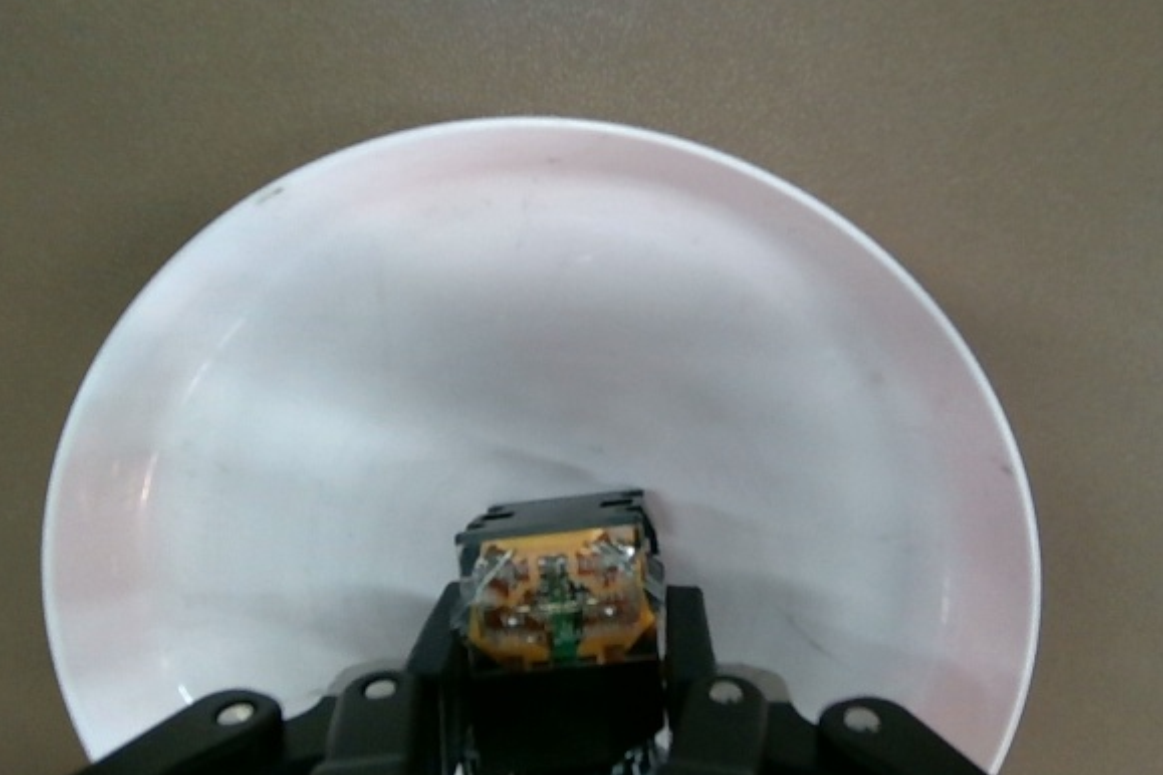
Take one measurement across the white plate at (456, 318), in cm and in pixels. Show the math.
Physical size ≈ 16.7 cm
Opposite edges: (64, 433), (1014, 448)
Apparent size = √((1014 - 64)² + (448 - 433)²) = 950 px
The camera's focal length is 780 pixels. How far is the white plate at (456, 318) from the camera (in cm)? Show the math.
Depth = focal length · physical size / apparent size = 780 · 16.7 / 950 = 13.7 cm
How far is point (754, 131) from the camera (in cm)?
14.6
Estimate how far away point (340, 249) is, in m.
0.140
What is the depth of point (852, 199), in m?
0.148
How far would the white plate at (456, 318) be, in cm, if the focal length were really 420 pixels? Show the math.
Depth = focal length · physical size / apparent size = 420 · 16.7 / 950 = 7.4 cm
